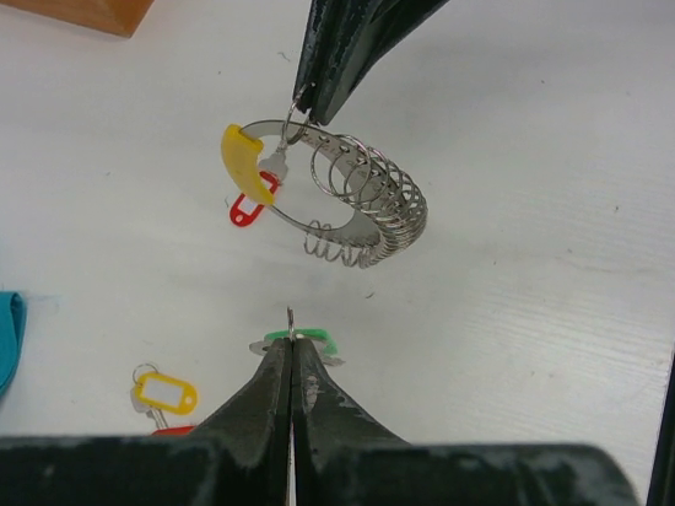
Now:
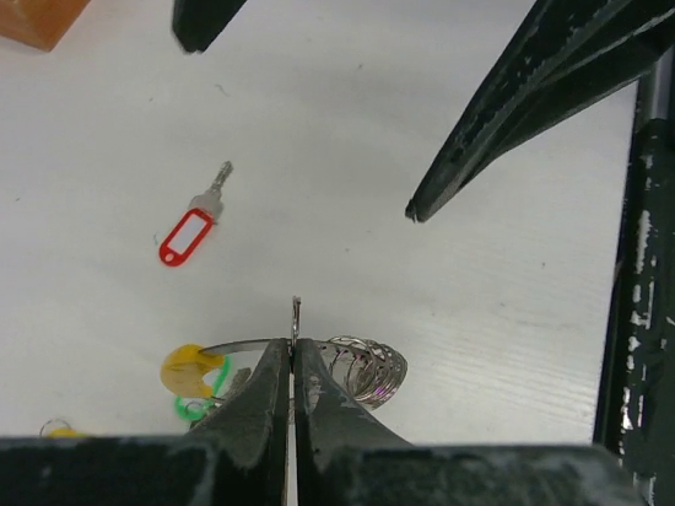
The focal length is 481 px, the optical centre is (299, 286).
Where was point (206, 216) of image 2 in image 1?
[272, 178]
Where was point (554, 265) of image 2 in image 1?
[628, 208]
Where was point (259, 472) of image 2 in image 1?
on the gripper
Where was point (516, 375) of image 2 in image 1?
[582, 322]
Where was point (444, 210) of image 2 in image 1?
[508, 158]
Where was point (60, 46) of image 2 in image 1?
[139, 30]
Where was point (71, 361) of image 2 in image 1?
[157, 314]
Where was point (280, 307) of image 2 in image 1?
[341, 261]
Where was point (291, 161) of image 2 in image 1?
[351, 120]
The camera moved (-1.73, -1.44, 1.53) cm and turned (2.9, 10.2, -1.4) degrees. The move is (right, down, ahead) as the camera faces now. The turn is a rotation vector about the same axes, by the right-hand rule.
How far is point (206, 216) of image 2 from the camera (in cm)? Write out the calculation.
In image 1: (272, 178)
Lens distortion: small
With the camera's turn undone = (272, 178) rotated by (-2.9, -10.2, 1.4) degrees = (187, 199)
Parallax in x = 187 - 206 = -19 px
Pixels from centre = 187 - 299 = -112 px
Depth = (focal length * move right - pixels from centre * move ahead) / parallax = (481 * (-1.73) - (-112) * 1.53) / (-19) = (-832.13 - (-171.36)) / (-19) = -660.77 / (-19) = 34.8 cm
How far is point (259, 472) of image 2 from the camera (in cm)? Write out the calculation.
In image 1: it moves with the camera, so can't triangulate
Depth ≈ 4.1 cm
